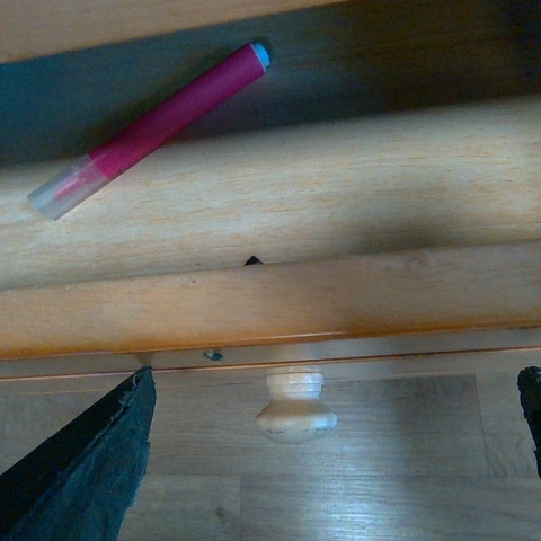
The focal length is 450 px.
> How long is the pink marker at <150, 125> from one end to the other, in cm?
roughly 13.4 cm
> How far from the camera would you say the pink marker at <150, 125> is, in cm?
roughly 20.9 cm
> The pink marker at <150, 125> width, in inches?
roughly 0.6 in
